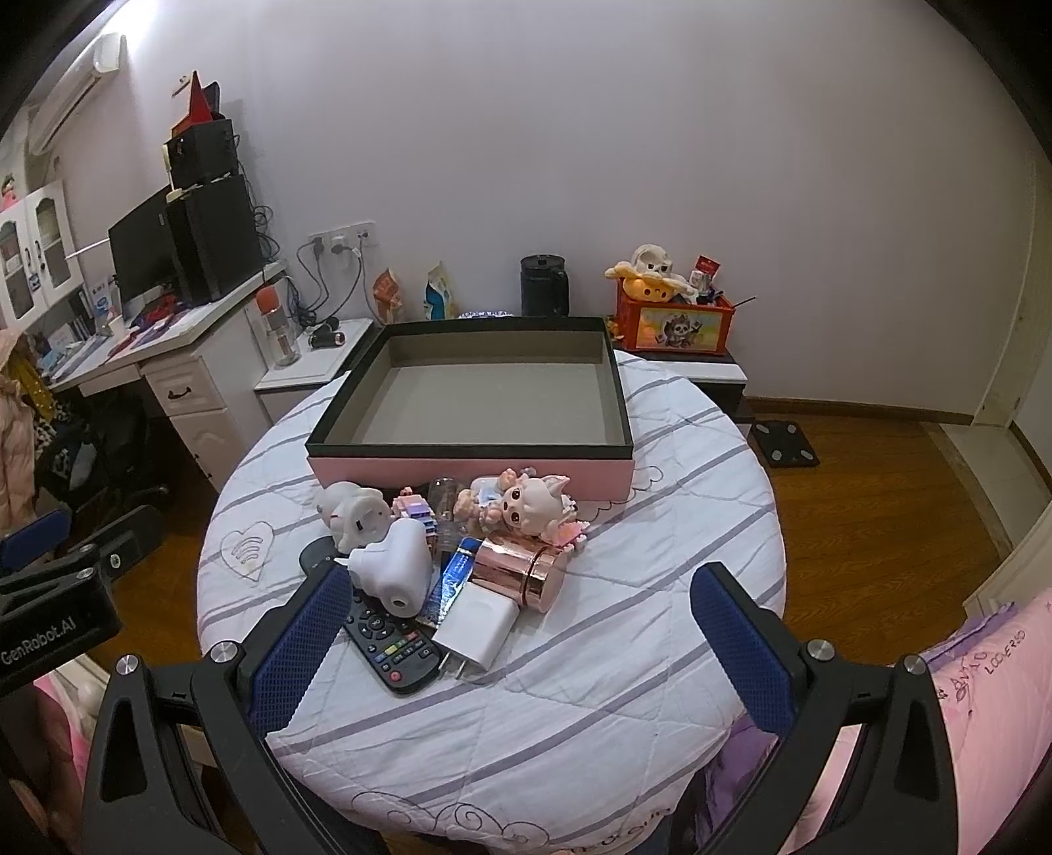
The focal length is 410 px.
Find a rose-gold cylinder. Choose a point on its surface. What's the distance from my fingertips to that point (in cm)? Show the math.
Where the fingertips would meet: pixel (521, 562), depth ≈ 12.9 cm
Rose-gold cylinder: pixel (520, 568), depth ≈ 25.0 cm
Forward = object depth - fingertip depth = 25.0 - 12.9 = 12.1 cm
Right of the fingertips ≈ 0.0 cm
Down from the fingertips ≈ 3.8 cm
Straight-line distance = sqrt(forward^2 + right^2 + down^2) = sqrt(12.1^2 + 0.0^2 + 3.8^2) = 12.7 cm
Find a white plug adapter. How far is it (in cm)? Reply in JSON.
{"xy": [480, 619], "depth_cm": 24.3}
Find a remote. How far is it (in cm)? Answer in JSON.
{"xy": [403, 657], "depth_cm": 23.2}
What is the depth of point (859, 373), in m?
1.307
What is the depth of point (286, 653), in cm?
6.8
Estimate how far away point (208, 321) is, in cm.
81.2
